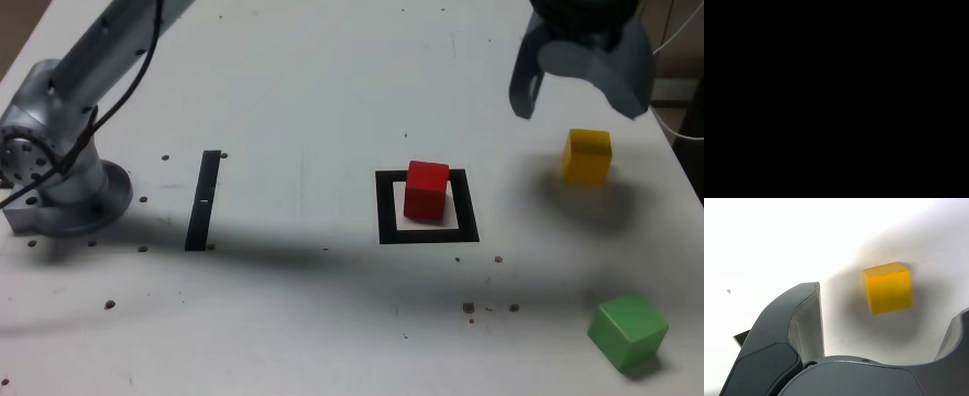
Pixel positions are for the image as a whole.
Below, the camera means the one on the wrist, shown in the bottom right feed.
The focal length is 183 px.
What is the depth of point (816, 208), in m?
0.195
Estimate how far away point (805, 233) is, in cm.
20.5
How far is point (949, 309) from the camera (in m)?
0.218
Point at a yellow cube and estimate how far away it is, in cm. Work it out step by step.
Pixel: (888, 286)
Opposite edges: (866, 291), (911, 284)
Size in the image = √((911 - 866)² + (291 - 284)²) = 46 px
Physical size ≈ 4.4 cm
Distance from the camera = focal length × physical size / size in the image = 183 × 4.4 / 46 = 17.5 cm
